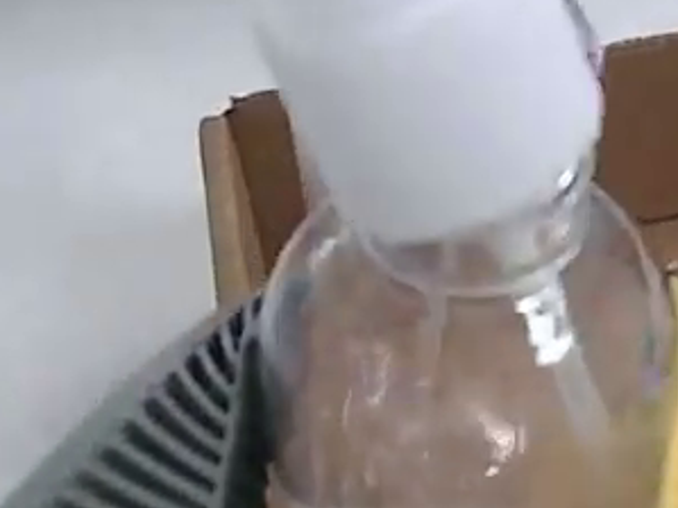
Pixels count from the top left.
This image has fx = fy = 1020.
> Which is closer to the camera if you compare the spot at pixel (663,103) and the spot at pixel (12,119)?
The spot at pixel (663,103).
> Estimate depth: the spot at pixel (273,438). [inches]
Roughly 4.3 inches.
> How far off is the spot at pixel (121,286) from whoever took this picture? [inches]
Roughly 9.1 inches.
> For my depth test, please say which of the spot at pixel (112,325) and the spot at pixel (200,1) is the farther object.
The spot at pixel (200,1).
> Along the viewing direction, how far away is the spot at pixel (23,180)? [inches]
Roughly 10.1 inches.
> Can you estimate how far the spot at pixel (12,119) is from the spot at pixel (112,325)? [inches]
Roughly 3.1 inches.
